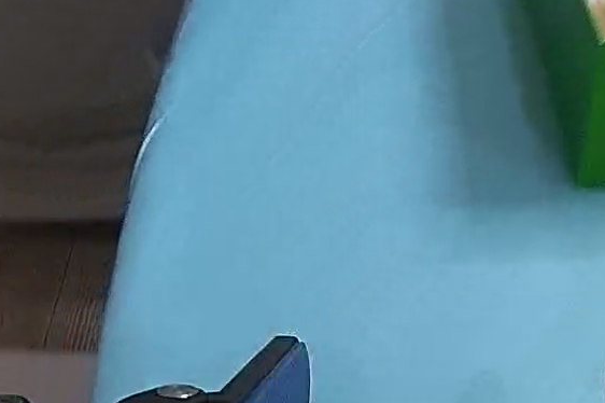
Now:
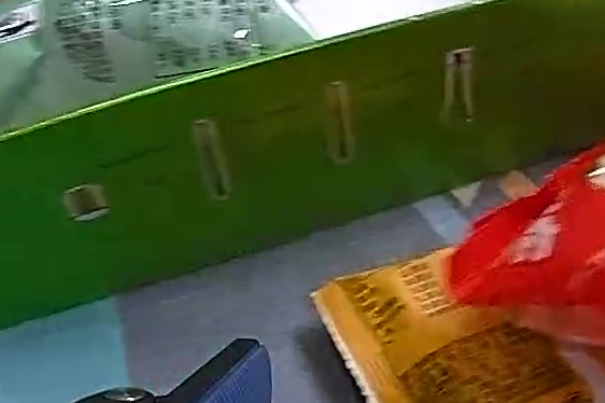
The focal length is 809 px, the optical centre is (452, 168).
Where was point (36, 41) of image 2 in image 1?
out of view
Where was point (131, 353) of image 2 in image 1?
out of view
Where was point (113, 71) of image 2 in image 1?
out of view
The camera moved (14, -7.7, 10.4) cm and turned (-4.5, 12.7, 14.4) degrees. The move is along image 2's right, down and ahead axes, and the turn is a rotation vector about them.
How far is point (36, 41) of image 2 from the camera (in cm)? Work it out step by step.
In image 1: out of view, so can't triangulate
Depth: about 20.3 cm
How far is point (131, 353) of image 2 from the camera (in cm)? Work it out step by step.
In image 1: out of view, so can't triangulate
Depth: about 21.6 cm
